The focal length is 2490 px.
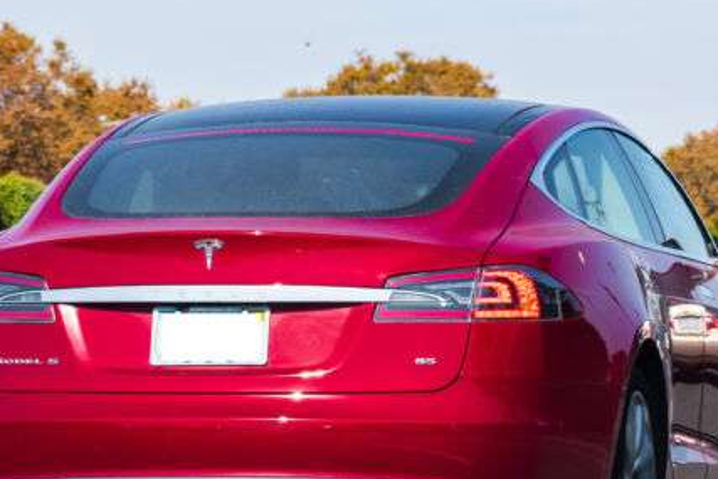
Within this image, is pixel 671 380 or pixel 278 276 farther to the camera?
pixel 671 380

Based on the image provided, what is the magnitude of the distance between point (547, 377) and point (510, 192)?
61 centimetres

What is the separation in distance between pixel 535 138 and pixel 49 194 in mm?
1443

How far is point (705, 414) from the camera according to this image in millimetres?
8164

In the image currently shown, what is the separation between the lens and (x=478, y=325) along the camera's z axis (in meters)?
6.54

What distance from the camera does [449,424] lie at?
6.49 meters

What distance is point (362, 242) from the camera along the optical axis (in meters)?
6.57

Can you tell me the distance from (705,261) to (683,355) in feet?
2.81

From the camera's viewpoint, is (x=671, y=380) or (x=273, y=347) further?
(x=671, y=380)

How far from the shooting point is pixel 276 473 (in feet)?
21.2

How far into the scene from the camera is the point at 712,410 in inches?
325

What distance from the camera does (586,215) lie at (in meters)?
7.45

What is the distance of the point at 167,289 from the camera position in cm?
656

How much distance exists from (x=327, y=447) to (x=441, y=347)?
40 centimetres

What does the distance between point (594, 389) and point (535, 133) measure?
37.7 inches

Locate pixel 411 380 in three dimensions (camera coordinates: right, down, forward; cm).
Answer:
(14, 37, 649)

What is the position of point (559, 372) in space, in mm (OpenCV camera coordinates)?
(538, 357, 6671)

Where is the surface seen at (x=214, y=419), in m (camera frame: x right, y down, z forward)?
(-0.38, 0.47, 6.48)

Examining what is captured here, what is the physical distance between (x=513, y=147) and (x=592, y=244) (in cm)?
38

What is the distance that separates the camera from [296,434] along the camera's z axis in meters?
6.44
